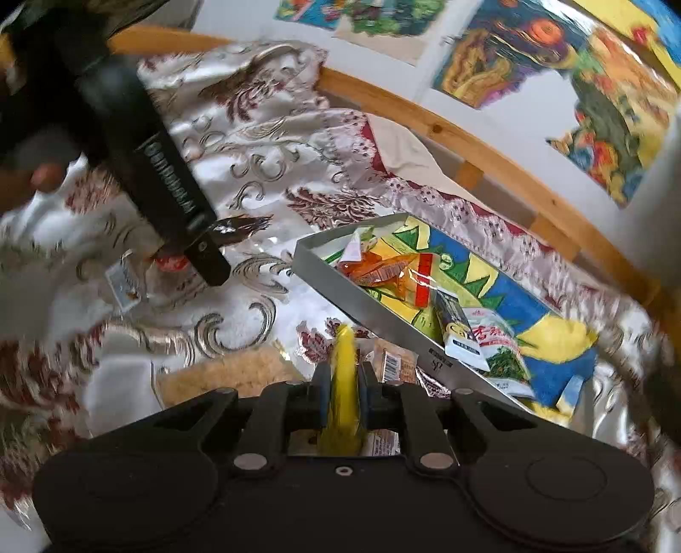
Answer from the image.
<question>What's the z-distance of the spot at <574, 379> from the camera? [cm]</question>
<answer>30.0 centimeters</answer>
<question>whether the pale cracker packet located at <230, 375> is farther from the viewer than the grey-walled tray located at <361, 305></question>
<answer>No</answer>
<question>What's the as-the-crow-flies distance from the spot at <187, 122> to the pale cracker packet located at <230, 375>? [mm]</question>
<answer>400 millimeters</answer>
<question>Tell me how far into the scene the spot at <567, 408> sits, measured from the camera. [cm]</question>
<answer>26.6 centimeters</answer>
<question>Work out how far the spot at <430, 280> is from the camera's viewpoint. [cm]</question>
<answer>33.6 centimeters</answer>
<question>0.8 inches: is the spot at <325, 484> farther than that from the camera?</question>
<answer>Yes</answer>
